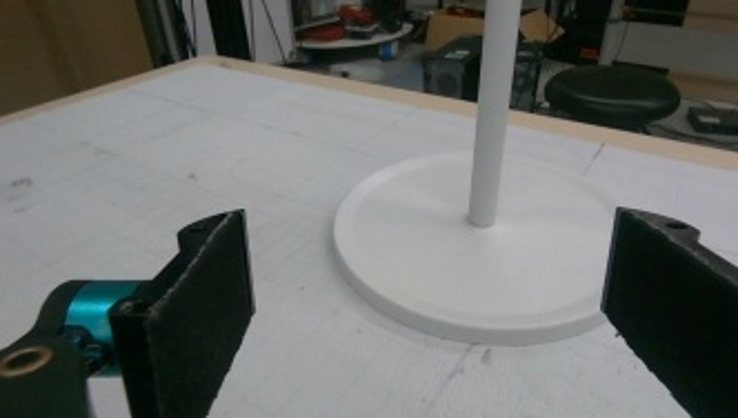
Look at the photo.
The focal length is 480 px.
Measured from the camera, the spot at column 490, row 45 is 27cm away.
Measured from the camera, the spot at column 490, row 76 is 28cm away.
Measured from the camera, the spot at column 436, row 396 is 23cm away.
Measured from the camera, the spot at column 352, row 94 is 60cm away.
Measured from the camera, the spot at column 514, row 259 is 30cm away.
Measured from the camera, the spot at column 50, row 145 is 51cm away.
